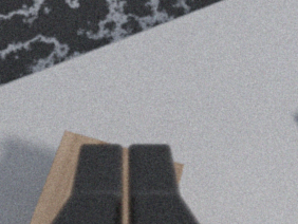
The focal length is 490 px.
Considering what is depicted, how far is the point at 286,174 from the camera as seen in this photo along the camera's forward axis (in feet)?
0.870

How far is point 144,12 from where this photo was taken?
4.361 ft

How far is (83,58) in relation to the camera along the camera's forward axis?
28.7 centimetres

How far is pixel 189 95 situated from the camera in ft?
0.921
